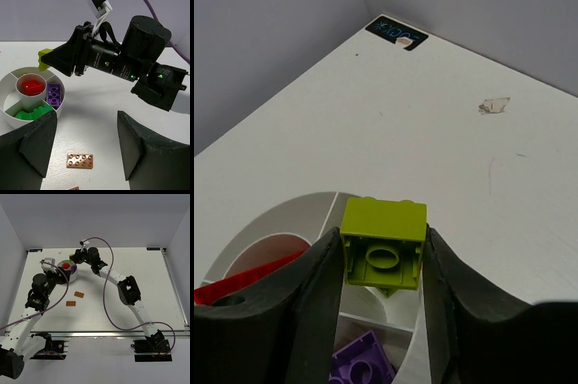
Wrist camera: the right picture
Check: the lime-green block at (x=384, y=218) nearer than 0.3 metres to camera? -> Yep.
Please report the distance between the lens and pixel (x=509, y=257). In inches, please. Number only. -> 10.5
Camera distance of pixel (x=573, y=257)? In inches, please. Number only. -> 9.9
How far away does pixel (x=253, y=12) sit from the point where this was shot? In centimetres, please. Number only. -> 47.5
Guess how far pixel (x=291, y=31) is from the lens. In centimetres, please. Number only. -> 51.5
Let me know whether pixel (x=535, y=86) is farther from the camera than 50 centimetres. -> Nope.
